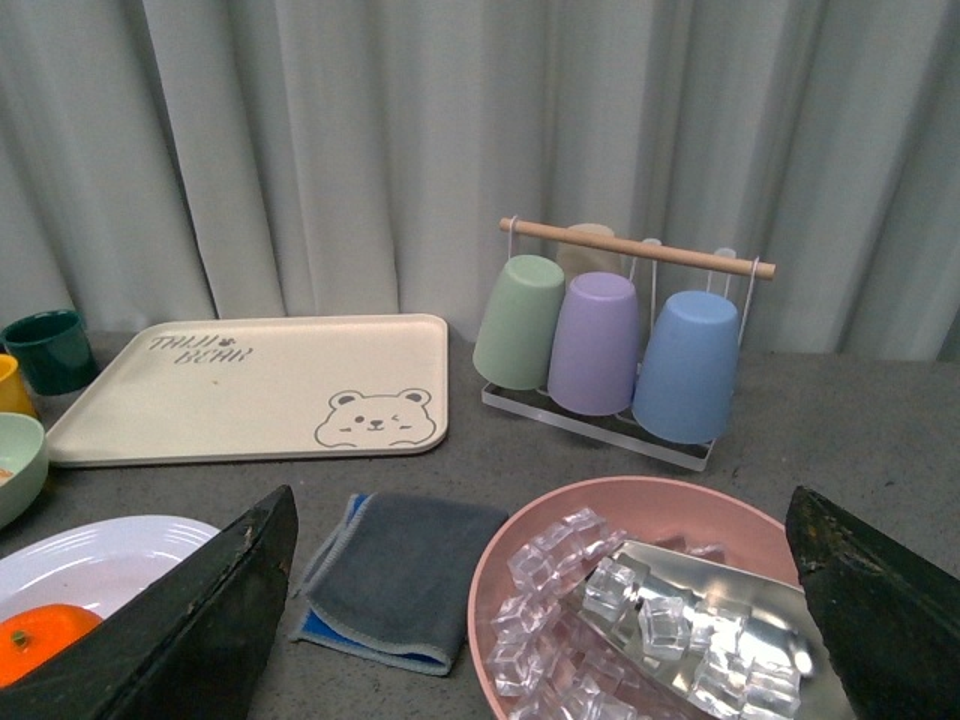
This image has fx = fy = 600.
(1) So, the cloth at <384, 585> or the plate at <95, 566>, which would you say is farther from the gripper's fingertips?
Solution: the plate
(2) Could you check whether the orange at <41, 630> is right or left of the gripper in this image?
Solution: left
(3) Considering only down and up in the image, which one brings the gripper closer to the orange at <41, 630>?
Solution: down
